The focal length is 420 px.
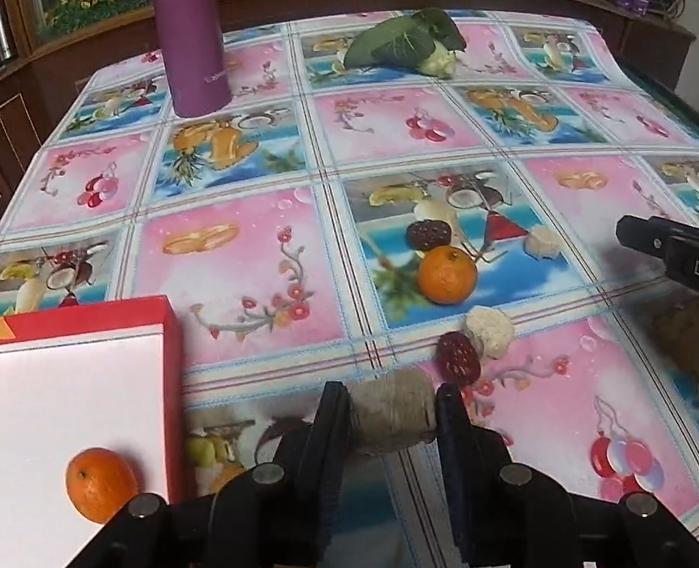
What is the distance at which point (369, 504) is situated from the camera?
0.519 feet

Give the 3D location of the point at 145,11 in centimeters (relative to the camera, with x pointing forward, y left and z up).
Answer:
(92.1, 61.1, 77.2)

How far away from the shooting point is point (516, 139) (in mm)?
331

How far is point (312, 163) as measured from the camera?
31.1cm

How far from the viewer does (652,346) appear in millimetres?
196

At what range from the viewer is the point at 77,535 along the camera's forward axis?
137mm

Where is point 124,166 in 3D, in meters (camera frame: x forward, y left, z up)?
(0.330, 0.204, 0.104)

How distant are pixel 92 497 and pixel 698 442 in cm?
28.7

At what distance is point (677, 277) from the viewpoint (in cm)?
14.4

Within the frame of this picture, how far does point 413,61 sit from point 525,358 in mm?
353

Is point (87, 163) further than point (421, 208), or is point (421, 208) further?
point (87, 163)

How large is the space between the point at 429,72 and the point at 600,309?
323mm

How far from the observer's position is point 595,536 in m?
0.06

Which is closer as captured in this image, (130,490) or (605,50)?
(130,490)

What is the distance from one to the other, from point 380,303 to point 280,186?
123 mm

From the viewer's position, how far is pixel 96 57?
3.214ft

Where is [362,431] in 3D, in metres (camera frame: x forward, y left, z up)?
(0.110, -0.003, -0.040)

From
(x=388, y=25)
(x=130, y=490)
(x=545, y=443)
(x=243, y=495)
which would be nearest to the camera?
(x=243, y=495)

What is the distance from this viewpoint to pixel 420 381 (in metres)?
0.11

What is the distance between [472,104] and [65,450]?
42.7 cm

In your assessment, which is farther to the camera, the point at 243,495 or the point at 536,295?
the point at 536,295

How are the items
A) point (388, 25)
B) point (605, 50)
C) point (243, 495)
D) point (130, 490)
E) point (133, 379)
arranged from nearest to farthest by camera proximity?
point (243, 495) < point (130, 490) < point (133, 379) < point (388, 25) < point (605, 50)

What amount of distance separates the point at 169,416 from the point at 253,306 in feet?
0.27
